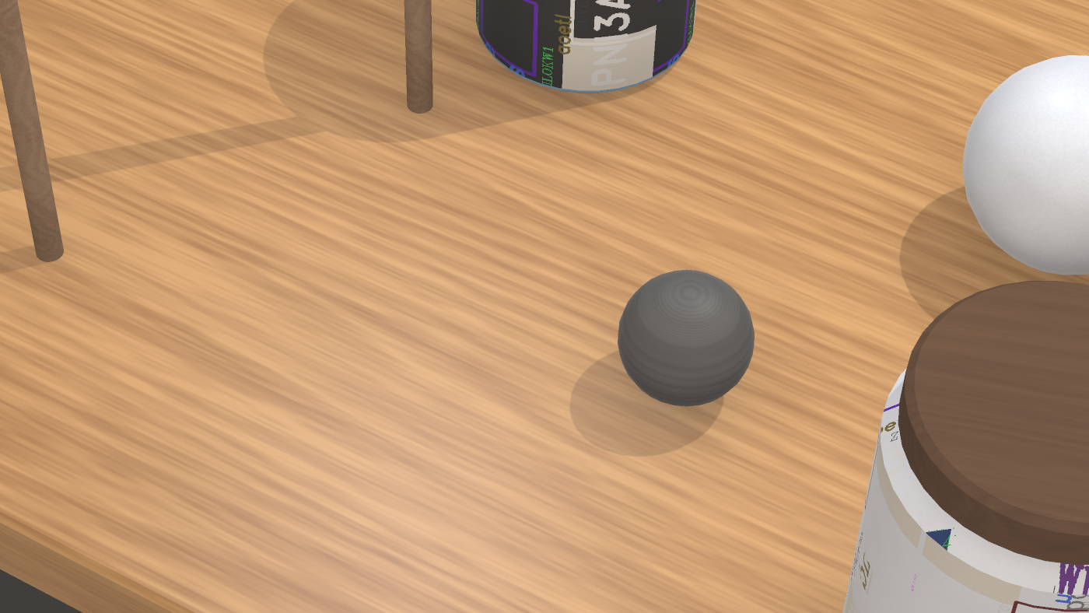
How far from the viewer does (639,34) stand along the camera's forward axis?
2.573 ft

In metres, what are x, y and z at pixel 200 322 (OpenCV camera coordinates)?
(-0.104, 0.005, 0.734)

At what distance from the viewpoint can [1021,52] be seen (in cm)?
82.2

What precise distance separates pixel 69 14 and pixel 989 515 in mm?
412

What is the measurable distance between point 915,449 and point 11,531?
0.272 metres

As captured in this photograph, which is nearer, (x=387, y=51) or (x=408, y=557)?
(x=408, y=557)

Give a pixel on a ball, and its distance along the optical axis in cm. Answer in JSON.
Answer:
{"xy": [686, 338], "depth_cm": 68.8}

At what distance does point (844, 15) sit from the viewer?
832 millimetres

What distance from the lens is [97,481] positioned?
0.693 m

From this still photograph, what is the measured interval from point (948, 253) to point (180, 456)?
0.246 m

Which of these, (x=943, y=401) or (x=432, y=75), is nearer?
(x=943, y=401)

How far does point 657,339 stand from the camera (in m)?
0.690

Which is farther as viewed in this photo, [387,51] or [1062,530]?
[387,51]

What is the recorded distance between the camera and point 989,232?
2.414ft

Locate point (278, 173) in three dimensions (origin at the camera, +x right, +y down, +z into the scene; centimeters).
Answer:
(-8.5, -4.2, 77.6)

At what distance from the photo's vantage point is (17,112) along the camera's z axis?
0.701 metres

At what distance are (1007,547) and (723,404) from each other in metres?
0.182

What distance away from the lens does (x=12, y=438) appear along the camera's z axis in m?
0.703
